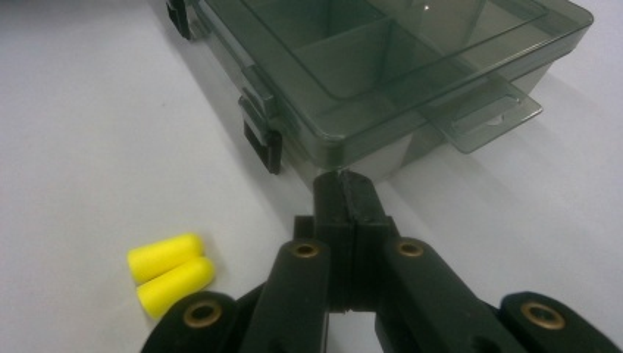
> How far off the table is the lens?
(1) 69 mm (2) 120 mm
(2) 120 mm
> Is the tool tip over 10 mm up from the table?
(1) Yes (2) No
(1) Yes
